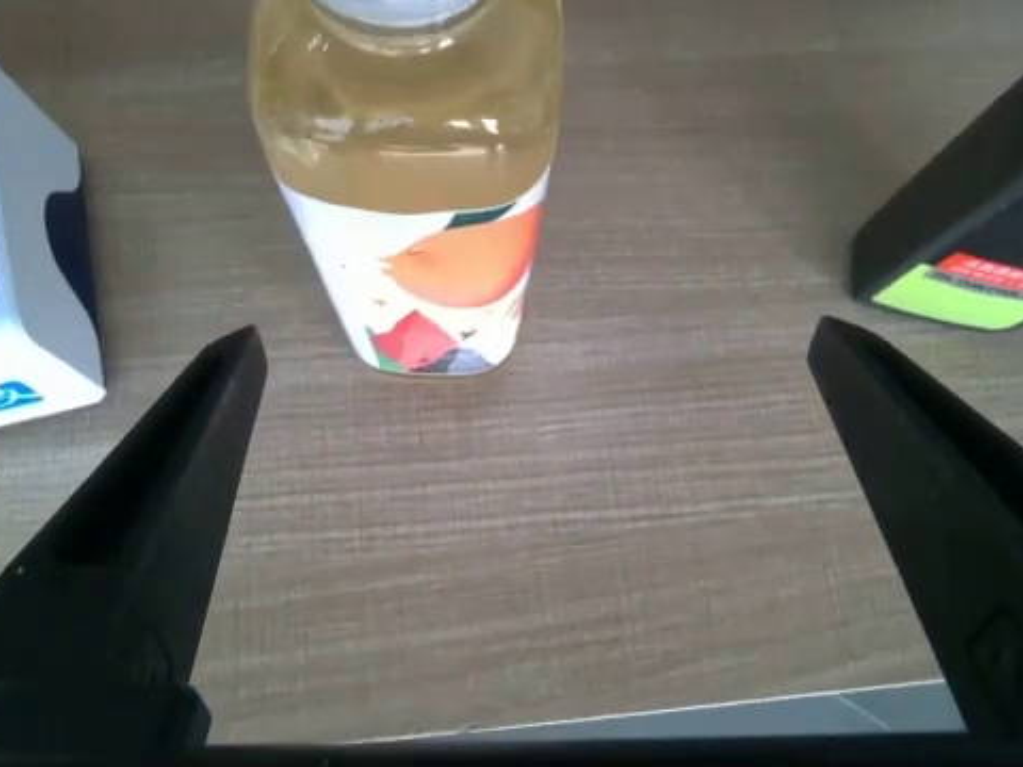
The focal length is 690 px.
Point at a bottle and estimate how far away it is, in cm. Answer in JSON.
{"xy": [403, 86], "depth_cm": 13.1}
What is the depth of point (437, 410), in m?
0.261
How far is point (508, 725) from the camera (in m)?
0.226
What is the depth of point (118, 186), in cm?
28.7
